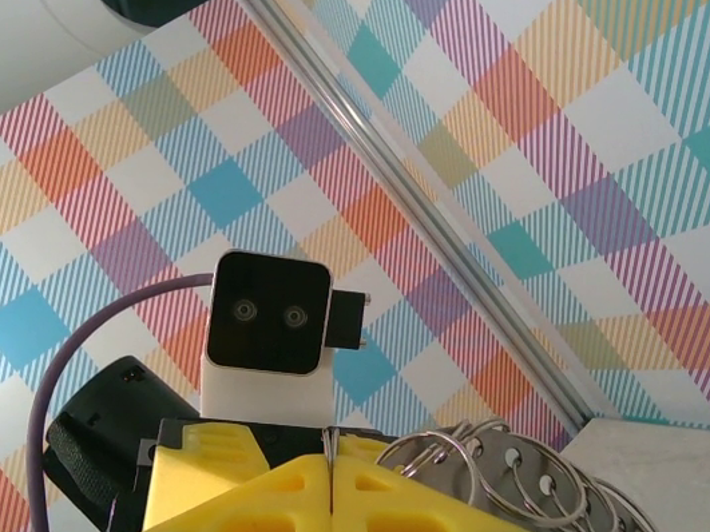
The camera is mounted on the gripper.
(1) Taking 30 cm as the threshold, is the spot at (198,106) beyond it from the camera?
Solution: yes
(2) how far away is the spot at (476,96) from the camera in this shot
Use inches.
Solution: approx. 26.2 in
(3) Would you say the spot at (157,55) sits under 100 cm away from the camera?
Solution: yes
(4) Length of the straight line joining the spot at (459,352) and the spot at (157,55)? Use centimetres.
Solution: approx. 68.8 cm
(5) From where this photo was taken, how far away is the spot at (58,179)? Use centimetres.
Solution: approx. 75.6 cm
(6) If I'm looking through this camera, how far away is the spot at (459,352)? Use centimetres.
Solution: approx. 87.8 cm
